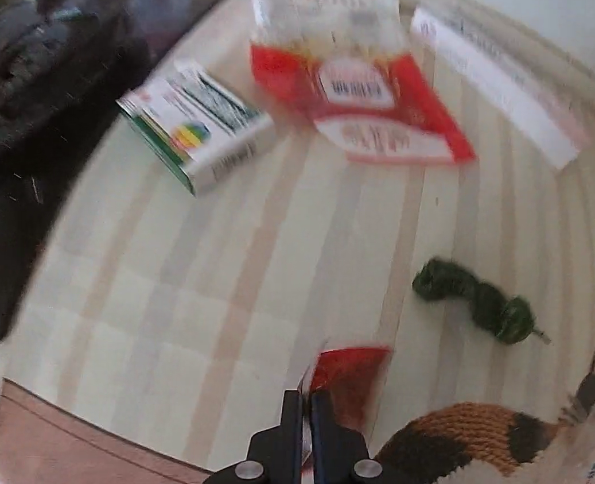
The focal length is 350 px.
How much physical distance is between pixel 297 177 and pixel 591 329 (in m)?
0.302

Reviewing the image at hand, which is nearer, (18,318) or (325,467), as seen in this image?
(325,467)

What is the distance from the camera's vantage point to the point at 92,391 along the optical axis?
194mm

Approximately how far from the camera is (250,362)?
209 mm

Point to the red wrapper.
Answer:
(350, 377)

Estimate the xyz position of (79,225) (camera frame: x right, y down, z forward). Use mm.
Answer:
(-174, -20, 241)

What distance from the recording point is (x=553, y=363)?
216mm

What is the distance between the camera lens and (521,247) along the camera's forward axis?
256 mm

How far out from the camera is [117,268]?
0.229 m

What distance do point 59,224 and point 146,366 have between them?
0.145 metres

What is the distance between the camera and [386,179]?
269 mm

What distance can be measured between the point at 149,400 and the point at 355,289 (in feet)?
0.516

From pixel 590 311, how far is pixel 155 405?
1.241 feet

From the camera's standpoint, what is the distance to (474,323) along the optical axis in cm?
22.6

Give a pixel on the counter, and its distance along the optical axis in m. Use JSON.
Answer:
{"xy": [198, 285], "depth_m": 0.228}

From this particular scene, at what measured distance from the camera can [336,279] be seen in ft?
0.764

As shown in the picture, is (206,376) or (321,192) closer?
(206,376)

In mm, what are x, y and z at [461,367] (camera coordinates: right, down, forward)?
(116, 84, 213)
